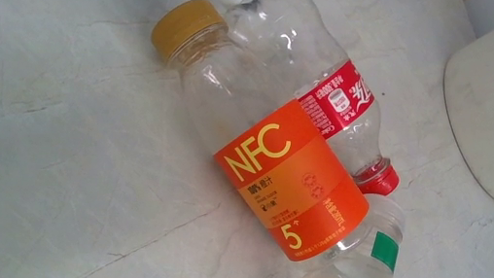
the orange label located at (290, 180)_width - 7.2 centimetres.
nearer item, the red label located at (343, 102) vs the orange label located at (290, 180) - The orange label.
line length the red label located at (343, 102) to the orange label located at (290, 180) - 6.8 centimetres.
